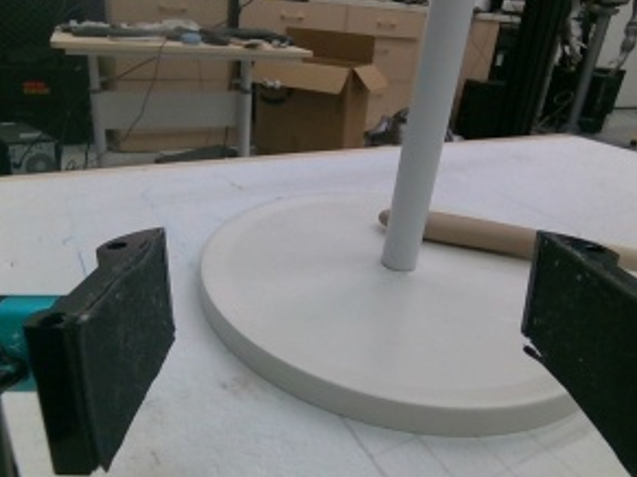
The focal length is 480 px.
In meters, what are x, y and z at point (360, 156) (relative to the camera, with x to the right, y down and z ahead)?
(0.042, -0.083, 0.484)

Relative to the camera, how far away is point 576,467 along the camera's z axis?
164mm

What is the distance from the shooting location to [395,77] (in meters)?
3.091

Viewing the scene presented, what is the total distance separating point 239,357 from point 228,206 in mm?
166

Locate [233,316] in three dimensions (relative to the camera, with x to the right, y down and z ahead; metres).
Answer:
(-0.037, 0.033, 0.204)

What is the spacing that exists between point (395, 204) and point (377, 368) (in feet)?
0.299

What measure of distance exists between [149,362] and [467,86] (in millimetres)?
3488

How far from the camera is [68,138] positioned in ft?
8.223

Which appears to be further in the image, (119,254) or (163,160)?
(163,160)

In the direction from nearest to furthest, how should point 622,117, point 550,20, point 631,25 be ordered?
point 550,20 < point 631,25 < point 622,117

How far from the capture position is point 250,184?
38.5cm

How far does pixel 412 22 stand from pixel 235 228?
3121mm

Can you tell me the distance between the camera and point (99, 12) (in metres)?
2.261

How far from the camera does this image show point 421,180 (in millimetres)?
231

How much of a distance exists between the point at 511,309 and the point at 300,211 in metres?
0.143

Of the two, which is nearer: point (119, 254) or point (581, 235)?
point (119, 254)

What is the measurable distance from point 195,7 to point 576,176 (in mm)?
2351

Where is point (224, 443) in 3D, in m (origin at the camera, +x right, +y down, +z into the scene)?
(-0.032, 0.069, 0.160)

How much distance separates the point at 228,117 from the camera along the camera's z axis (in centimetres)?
209.4

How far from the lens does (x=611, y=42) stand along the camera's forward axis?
3.718 m

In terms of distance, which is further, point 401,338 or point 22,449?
point 401,338

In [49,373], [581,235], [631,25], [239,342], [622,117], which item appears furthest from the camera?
[622,117]

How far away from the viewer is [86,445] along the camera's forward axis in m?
0.066
